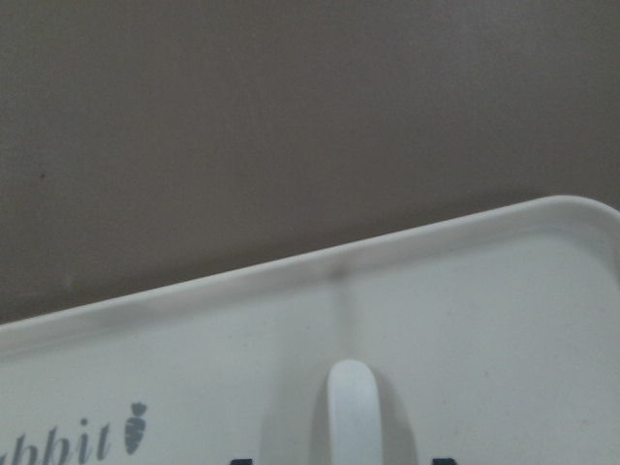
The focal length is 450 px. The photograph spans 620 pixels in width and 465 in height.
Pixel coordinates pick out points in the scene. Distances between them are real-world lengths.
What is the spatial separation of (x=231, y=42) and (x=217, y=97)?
25 millimetres

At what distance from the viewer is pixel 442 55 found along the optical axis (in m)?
0.184

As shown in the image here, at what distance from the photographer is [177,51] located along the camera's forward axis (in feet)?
0.603

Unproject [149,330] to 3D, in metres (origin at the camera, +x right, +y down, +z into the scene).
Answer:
(-0.059, 0.035, 0.164)

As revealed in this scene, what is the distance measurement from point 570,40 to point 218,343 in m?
0.187

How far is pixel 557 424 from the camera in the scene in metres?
0.159

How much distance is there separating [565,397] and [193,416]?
0.133m

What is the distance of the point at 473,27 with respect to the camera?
18.7cm

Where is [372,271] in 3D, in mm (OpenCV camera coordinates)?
(23, 14, 168)

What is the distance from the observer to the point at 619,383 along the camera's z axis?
0.162 m

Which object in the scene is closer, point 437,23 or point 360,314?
point 360,314

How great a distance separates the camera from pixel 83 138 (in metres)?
0.177

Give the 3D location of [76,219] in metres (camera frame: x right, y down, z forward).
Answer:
(-0.090, -0.006, 0.172)

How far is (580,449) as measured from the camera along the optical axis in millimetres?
158

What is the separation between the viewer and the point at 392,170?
17.6 cm

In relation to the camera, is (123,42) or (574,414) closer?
(574,414)

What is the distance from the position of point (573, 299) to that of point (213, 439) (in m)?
0.140

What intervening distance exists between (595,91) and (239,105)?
0.473ft

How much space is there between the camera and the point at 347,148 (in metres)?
0.178

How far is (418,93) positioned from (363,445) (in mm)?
135
